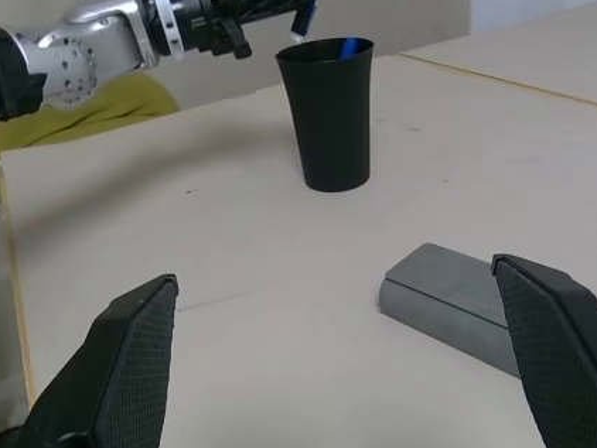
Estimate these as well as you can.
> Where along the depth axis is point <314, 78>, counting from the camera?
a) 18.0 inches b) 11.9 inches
a
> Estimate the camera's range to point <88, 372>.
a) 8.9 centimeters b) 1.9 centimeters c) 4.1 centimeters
a
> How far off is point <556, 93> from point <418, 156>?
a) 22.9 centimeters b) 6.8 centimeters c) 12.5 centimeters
a
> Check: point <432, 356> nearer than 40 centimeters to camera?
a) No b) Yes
b
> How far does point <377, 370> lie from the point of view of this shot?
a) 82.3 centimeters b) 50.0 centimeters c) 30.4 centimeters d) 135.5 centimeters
c
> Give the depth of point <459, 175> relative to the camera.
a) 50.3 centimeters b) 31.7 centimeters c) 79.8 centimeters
a
